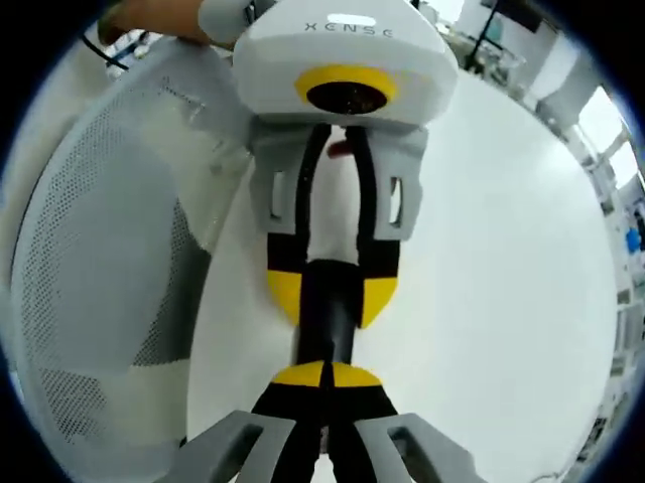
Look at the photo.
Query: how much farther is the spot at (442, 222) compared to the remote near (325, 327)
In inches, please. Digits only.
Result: 1.5
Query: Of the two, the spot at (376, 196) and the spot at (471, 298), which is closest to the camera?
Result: spot at (376, 196)
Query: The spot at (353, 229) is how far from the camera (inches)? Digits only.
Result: 7.1
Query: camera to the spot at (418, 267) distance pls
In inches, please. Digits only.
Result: 6.7
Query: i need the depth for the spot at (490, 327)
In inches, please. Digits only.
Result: 6.1
